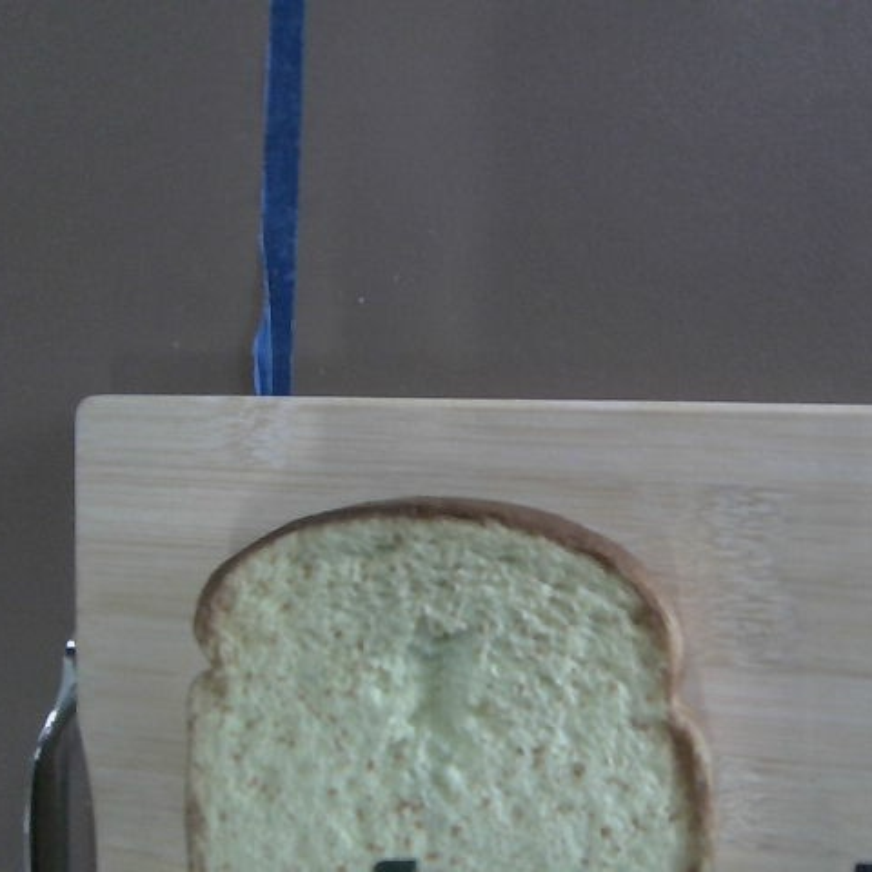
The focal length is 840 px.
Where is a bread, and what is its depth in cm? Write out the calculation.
Pixel: (436, 685)
Opposite edges: (193, 685), (674, 685)
Size in pixels = 674 − 193 = 481 px
Physical size ≈ 10.5 cm
Depth = focal length × physical size / size in pixels = 840 × 10.5 / 481 = 18.3 cm
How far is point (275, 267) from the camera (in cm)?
21.7
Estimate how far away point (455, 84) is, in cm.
20.7
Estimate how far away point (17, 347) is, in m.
0.233
